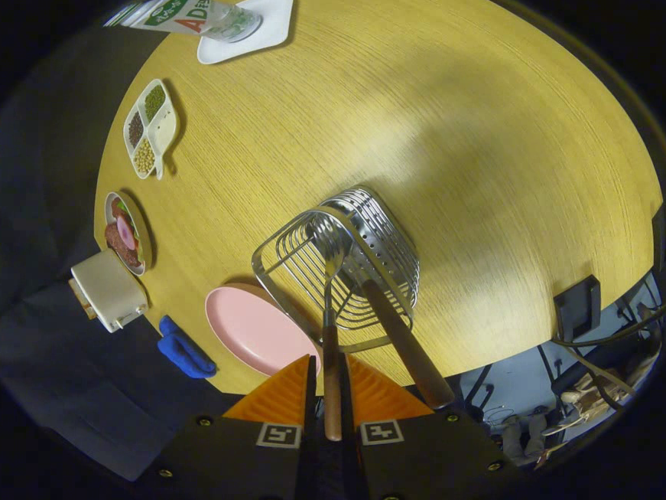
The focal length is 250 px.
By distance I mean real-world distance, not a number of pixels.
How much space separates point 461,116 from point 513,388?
5.792 feet

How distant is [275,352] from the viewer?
1.191 ft

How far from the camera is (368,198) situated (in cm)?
21.0

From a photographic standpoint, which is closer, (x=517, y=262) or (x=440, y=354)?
(x=517, y=262)

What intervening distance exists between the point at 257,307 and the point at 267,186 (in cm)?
18.7

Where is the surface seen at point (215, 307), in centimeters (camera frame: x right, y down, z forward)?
(-17.9, 9.9, 34.3)

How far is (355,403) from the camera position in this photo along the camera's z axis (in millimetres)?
87

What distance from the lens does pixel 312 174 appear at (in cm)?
22.9

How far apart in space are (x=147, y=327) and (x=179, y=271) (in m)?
0.562

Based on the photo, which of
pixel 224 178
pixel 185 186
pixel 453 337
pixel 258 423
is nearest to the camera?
pixel 258 423

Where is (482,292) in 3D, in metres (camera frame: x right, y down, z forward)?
(0.144, 0.045, 0.207)

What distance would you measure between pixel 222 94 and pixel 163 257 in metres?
0.344

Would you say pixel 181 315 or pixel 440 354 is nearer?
pixel 440 354

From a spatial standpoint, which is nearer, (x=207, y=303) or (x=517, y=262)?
(x=517, y=262)

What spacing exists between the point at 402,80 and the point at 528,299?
0.259 metres

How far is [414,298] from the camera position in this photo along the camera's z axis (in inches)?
9.12

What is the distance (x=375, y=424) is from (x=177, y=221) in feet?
1.286

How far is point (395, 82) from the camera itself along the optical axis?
0.536 ft

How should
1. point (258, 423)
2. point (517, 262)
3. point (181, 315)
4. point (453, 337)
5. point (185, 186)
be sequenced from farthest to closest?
point (181, 315)
point (185, 186)
point (453, 337)
point (517, 262)
point (258, 423)

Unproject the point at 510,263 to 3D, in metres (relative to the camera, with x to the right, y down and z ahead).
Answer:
(0.161, 0.012, 0.187)

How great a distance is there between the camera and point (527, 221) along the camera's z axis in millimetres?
168

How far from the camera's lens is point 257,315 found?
336 millimetres

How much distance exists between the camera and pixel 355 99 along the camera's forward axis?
183mm
